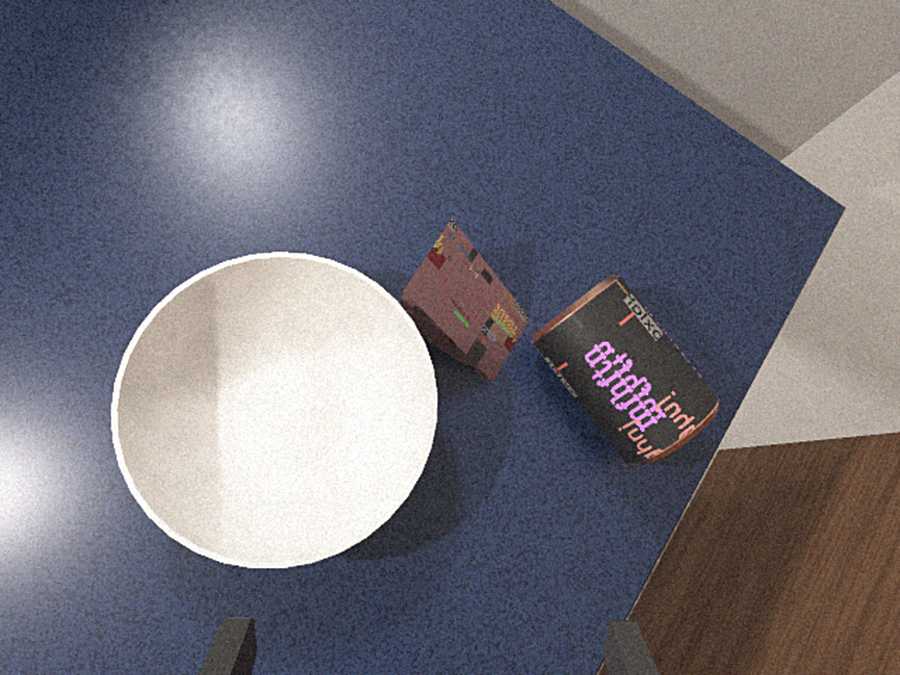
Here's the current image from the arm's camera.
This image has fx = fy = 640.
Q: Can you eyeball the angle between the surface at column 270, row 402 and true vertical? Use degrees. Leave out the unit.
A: 90
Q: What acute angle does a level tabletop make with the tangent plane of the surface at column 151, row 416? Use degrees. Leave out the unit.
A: 61
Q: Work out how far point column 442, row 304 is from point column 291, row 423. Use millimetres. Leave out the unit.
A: 128
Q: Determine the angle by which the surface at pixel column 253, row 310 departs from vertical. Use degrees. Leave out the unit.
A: 40
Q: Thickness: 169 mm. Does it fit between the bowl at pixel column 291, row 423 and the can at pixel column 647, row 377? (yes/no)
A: no
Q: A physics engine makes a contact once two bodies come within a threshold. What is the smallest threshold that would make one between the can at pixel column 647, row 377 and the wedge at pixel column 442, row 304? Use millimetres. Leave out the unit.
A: 13
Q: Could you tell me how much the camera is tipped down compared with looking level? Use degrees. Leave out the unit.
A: 74
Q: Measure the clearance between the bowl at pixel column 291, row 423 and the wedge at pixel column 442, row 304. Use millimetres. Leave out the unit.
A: 5
